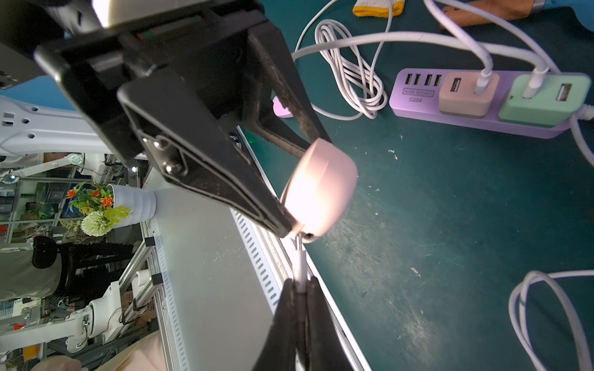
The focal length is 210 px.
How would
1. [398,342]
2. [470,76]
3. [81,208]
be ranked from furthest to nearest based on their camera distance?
[81,208], [398,342], [470,76]

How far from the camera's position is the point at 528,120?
184mm

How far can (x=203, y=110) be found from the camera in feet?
0.270

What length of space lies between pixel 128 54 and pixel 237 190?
0.208 feet

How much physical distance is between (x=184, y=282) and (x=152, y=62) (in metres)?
0.645

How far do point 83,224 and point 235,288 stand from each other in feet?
1.569

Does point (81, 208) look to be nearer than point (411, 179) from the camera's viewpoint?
No

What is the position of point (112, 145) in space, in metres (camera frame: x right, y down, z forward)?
(-0.085, -0.012, 0.095)

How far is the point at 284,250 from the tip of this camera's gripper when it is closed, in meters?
0.304

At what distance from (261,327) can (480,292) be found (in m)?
0.354

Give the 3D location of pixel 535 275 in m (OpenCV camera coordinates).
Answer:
(0.233, 0.094, 0.203)

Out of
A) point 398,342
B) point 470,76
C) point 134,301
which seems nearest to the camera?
point 470,76

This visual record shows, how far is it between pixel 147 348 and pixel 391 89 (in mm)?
1012

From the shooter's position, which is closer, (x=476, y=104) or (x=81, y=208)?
(x=476, y=104)

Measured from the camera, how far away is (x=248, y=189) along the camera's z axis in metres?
0.086

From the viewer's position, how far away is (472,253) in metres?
0.233

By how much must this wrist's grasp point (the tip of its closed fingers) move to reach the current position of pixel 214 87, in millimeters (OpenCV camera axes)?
(-46, -95, 19)

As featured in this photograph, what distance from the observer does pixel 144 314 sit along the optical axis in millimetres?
741

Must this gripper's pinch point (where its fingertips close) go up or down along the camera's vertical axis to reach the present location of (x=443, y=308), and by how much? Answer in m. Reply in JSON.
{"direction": "down", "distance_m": 0.097}

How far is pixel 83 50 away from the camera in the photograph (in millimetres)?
75

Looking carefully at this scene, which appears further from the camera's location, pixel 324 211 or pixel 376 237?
pixel 376 237

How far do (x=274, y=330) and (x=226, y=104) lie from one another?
116mm

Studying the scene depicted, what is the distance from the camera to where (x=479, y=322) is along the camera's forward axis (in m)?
0.226

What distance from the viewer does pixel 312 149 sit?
0.092m

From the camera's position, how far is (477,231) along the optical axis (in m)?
0.233

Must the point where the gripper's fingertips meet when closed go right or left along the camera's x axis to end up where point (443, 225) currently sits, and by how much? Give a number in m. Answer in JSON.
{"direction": "right", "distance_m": 0.176}

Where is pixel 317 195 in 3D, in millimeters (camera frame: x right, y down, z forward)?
(9, 9, 87)
